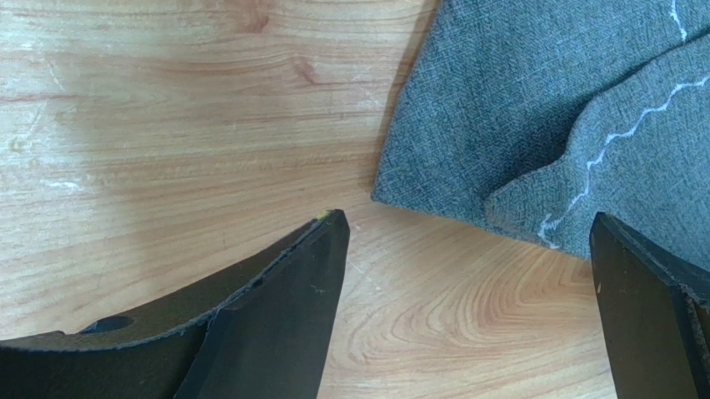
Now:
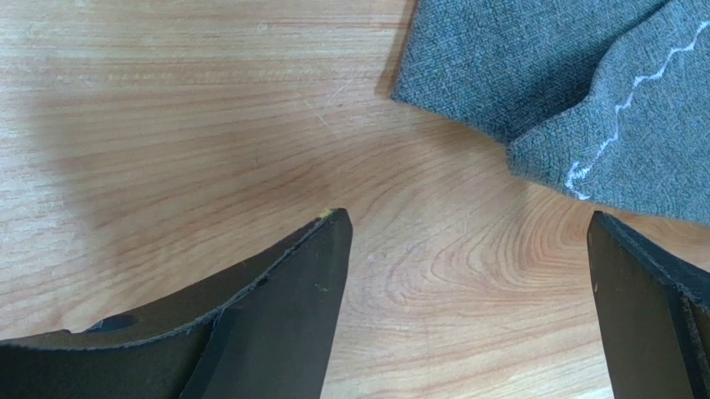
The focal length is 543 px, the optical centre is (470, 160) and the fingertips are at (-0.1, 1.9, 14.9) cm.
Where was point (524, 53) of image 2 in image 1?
[495, 143]
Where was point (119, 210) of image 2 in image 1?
[95, 293]
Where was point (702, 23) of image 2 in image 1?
[677, 86]
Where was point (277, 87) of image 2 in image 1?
[245, 175]
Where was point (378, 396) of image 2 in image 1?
out of view
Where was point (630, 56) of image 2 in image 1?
[604, 115]
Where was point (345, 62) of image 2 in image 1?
[309, 150]
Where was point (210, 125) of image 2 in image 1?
[180, 214]
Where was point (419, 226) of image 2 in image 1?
[379, 293]
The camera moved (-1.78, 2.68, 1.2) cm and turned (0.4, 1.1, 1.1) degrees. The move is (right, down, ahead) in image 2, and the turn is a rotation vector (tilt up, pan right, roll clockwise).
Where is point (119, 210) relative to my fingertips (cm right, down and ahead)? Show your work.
Match in image 1: (95, 293)
Lens distortion: small
Corrected for the turn = (95, 293) rotated by (-0.4, -1.1, -1.1) degrees = (81, 306)
Shift in y = 306 − 210 = 96 px
Pixels from centre = 306 − 160 = 146 px
Depth = (focal length × move down − pixels from centre × move ahead) / shift = (543 × 2.68 − 146 × 1.2) / 96 = (1455.24 − 175.2) / 96 = 1280.04 / 96 = 13.3 cm
Right of the camera = (x − centre x) × depth / focal length = (119 − 470) × 13.3 / 543 = -8.6 cm
Down from the camera = (y − centre y) × depth / focal length = (210 − 160) × 13.3 / 543 = 1.2 cm
From the fingertips = (right, down, depth) − fingertips = (-8.6, 1.2, 13.3) − (-0.1, 1.9, 14.9) = (-8.5, -0.7, -1.6) cm
Between the fingers? no
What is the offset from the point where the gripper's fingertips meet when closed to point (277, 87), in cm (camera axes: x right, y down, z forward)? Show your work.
Match in image 1: (245, 175)
Lens distortion: small
Corrected for the turn = (245, 175) rotated by (-0.4, -1.1, -1.1) degrees = (233, 183)
Shift in y = 183 − 87 = 96 px
Pixels from centre = 183 − 160 = 23 px
Depth = (focal length × move down − pixels from centre × move ahead) / shift = (543 × 2.68 − 23 × 1.2) / 96 = (1455.24 − 27.6) / 96 = 1427.64 / 96 = 14.9 cm
Right of the camera = (x − centre x) × depth / focal length = (277 − 470) × 14.9 / 543 = -5.3 cm
Down from the camera = (y − centre y) × depth / focal length = (87 − 160) × 14.9 / 543 = -2.0 cm
From the fingertips = (right, down, depth) − fingertips = (-5.3, -2.0, 14.9) − (-0.1, 1.9, 14.9) = (-5.2, -3.9, 0.0) cm
Between the fingers? no
